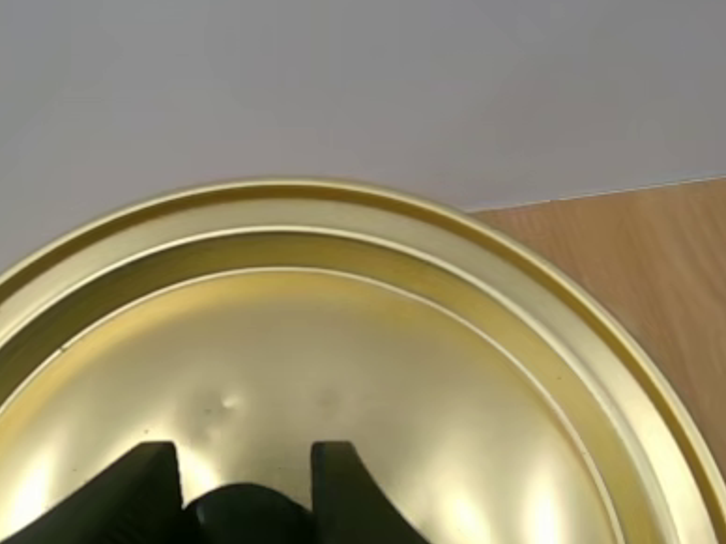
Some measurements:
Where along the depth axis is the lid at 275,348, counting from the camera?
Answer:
6.2 inches.
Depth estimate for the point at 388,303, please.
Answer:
6.2 inches.
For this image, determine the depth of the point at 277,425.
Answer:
6.0 inches.
